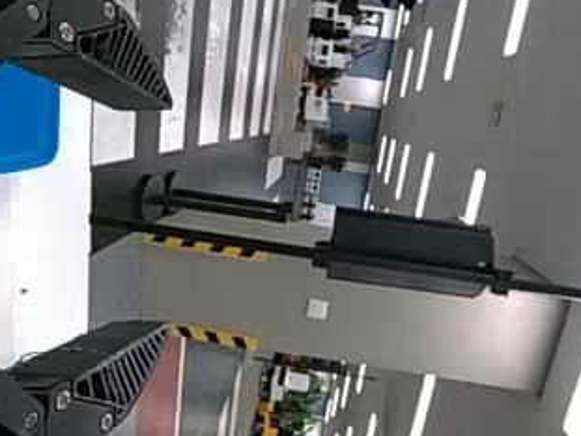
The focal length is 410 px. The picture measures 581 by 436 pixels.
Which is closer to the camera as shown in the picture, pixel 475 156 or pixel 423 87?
pixel 475 156

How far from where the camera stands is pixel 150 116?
92.24 inches

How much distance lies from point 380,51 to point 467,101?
6431 mm

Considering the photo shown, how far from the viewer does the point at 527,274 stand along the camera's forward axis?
2685 millimetres

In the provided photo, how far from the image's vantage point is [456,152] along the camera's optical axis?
16.132 feet

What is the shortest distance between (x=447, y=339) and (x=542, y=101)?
199.3 centimetres

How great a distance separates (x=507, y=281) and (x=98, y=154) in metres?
1.88

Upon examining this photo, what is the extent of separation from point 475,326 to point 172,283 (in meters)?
1.90

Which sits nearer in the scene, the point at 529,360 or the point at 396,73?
the point at 529,360

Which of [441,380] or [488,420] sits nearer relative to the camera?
[488,420]

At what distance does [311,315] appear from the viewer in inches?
99.38

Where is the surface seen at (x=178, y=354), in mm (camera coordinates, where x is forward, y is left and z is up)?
(3439, 930, -1141)

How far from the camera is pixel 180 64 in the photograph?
2.62m

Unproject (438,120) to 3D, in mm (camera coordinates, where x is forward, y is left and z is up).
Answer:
(6024, -2256, 1485)

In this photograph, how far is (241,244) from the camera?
1.75 metres

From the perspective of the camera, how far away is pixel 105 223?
5.743 feet

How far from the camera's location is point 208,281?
100.54 inches

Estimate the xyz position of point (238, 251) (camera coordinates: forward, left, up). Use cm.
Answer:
(245.9, 31.0, -20.2)

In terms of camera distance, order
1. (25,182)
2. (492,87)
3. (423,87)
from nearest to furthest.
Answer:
(25,182) → (492,87) → (423,87)

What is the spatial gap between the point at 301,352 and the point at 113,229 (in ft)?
4.41

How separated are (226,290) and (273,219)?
1.769 ft

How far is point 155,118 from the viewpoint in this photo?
2415 mm

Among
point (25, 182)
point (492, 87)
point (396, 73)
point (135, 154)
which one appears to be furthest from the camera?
point (396, 73)
